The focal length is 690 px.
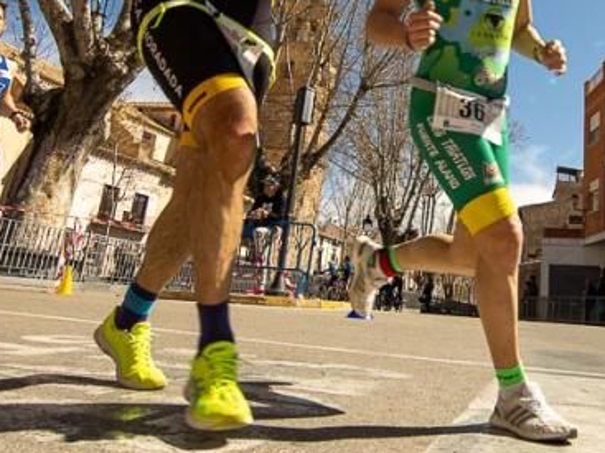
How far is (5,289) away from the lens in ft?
28.2

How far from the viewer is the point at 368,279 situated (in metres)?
3.35

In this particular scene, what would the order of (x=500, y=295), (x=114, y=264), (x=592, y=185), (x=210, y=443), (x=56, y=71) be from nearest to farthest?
(x=210, y=443)
(x=500, y=295)
(x=114, y=264)
(x=592, y=185)
(x=56, y=71)

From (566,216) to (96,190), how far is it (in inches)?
1052

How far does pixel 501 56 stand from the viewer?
2309 mm

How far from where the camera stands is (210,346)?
186 centimetres

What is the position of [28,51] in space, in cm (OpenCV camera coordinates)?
(-439, -304, 1295)

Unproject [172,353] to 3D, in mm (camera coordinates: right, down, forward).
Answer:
(-467, 487, 3068)

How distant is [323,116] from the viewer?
71.7 ft

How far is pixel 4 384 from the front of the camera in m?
2.11

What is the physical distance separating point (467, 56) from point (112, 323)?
1406 mm

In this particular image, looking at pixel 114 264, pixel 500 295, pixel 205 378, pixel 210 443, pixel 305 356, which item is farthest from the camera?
pixel 114 264

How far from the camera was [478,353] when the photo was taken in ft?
14.3

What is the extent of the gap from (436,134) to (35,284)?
10.3 meters

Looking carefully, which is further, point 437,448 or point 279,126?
point 279,126

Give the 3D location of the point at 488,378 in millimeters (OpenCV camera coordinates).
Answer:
(822, 658, 2981)

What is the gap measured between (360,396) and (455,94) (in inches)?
39.7

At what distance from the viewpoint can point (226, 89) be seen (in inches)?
82.6

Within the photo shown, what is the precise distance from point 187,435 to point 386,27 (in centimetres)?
148

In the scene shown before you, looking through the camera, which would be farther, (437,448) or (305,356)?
(305,356)

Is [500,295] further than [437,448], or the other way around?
[500,295]

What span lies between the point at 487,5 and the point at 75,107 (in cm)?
1180

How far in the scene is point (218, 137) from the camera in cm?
210
